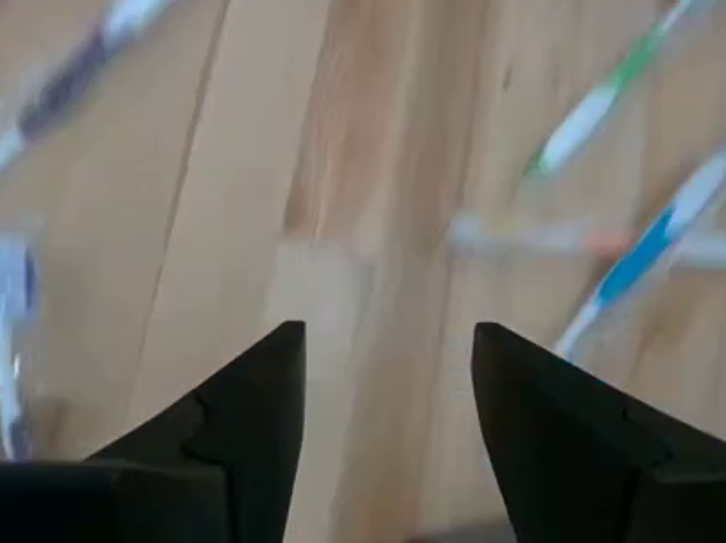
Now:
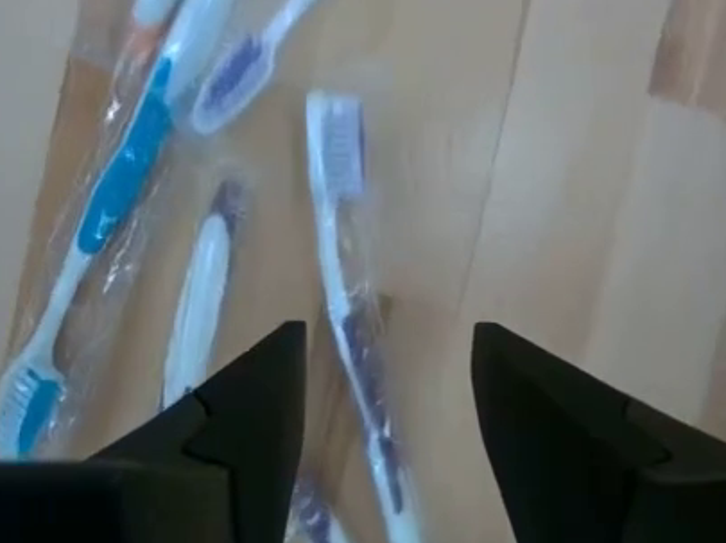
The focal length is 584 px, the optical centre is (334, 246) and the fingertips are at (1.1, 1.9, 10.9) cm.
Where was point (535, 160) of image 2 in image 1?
[188, 290]
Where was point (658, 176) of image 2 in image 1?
[290, 298]
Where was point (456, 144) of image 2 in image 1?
[119, 278]
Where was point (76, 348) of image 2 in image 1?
out of view
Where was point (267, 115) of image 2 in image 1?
out of view
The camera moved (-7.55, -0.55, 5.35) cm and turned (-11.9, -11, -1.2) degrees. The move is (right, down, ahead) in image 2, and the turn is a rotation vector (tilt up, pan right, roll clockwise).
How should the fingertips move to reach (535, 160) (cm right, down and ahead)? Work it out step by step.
In image 1: (188, 290)
Lens distortion: small
Corrected for the turn = (188, 290) rotated by (11.9, 11, 1.2) degrees = (303, 166)
Disparity in x = 303 - 535 = -232 px
Pixels from centre = 303 - 334 = -31 px
Depth = (focal length * move right - pixels from centre * move ahead) / disparity = (584 * (-7.55) - (-31) * 5.35) / (-232) = (-4409.2 - (-165.85)) / (-232) = -4243.35 / (-232) = 18.3 cm
Right of the camera = (x - centre x) * depth / focal length = (535 - 334) * 18.3 / 584 = 6.3 cm
Down from the camera = (y - centre y) * depth / focal length = (160 - 246) * 18.3 / 584 = -2.7 cm
From the fingertips = (right, down, depth) - fingertips = (6.3, -2.7, 18.3) - (1.1, 1.9, 10.9) = (5.2, -4.6, 7.4) cm
Between the fingers? no
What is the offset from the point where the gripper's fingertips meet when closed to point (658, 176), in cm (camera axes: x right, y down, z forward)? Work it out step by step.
In image 1: (290, 298)
Lens distortion: small
Corrected for the turn = (290, 298) rotated by (11.9, 11, 1.2) degrees = (403, 176)
Disparity in x = 403 - 658 = -255 px
Pixels from centre = 403 - 334 = 69 px
Depth = (focal length * move right - pixels from centre * move ahead) / disparity = (584 * (-7.55) - 69 * 5.35) / (-255) = (-4409.2 - 369.15) / (-255) = -4778.35 / (-255) = 18.7 cm
Right of the camera = (x - centre x) * depth / focal length = (658 - 334) * 18.7 / 584 = 10.4 cm
Down from the camera = (y - centre y) * depth / focal length = (176 - 246) * 18.7 / 584 = -2.2 cm
From the fingertips = (right, down, depth) - fingertips = (10.4, -2.2, 18.7) - (1.1, 1.9, 10.9) = (9.3, -4.1, 7.8) cm
Between the fingers? no
